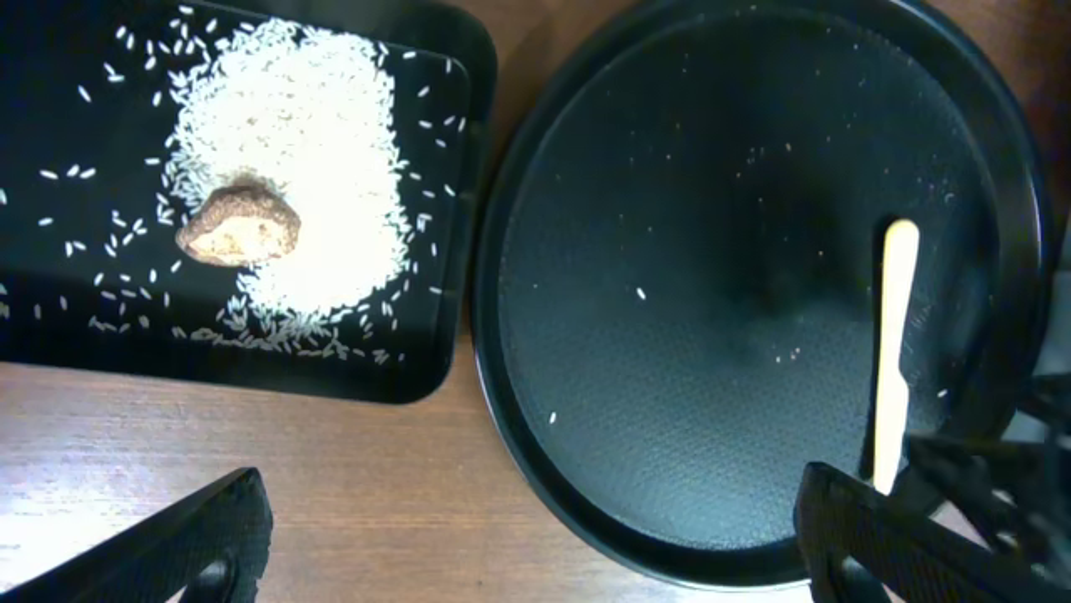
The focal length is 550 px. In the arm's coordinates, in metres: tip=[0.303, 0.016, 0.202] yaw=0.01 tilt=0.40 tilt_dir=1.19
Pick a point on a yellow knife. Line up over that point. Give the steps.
Yellow knife: pixel (896, 352)
Where the gripper would land: (477, 332)
Error right in the image ≈ 0.270 m
Error up in the image ≈ -0.018 m
Image right, in the arm's axes = (cos(yaw), sin(yaw)) = (cos(0.01), sin(0.01)) = (1.000, 0.010)
Image up, in the arm's axes = (-sin(yaw), cos(yaw)) = (-0.010, 1.000)
Move = error right × image right + error up × image up = 0.270 × (1.000, 0.010) + (-0.018) × (-0.010, 1.000) = (0.270, -0.015) m
New position = tip + move = (0.303, 0.016) + (0.270, -0.015) = (0.573, 0.001) m
Length of the move = √(0.270² + (-0.015)²) = 0.270 m
Lined up to begin with (within 0.02 m)? 0.270 ≥ 0.02, so no
